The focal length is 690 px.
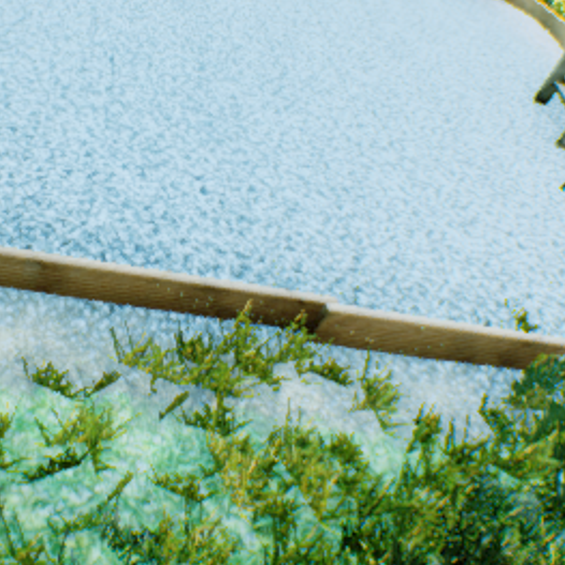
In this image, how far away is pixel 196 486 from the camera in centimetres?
260

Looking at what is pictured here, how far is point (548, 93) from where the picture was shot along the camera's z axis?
6.51 meters

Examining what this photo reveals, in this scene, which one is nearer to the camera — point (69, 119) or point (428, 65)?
point (69, 119)

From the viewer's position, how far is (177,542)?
2.38m

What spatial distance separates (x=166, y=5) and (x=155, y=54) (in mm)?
997

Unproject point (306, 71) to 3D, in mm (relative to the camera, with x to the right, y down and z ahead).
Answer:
(172, -1677, 5399)

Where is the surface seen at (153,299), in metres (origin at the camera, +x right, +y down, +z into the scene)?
(-0.59, 0.07, 3.09)

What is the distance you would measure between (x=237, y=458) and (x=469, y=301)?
6.07ft

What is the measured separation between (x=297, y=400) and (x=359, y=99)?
2.91 meters

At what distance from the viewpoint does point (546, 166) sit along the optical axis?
5587 millimetres

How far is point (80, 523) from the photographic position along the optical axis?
93.1 inches

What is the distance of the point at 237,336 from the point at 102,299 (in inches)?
25.6

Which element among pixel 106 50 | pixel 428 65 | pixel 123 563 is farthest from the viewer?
pixel 428 65

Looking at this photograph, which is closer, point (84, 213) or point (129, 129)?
point (84, 213)

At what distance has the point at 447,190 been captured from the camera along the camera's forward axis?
4.76 m

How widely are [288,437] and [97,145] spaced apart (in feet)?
6.12

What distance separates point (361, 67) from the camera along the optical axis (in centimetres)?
585

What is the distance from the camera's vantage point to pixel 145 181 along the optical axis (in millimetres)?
3617

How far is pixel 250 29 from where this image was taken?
18.6ft

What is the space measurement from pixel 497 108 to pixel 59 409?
4.81m

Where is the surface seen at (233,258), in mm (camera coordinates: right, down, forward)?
(-266, -132, 3518)

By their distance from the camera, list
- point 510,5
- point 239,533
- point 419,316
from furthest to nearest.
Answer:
point 510,5 > point 419,316 > point 239,533

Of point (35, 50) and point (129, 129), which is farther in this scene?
point (35, 50)
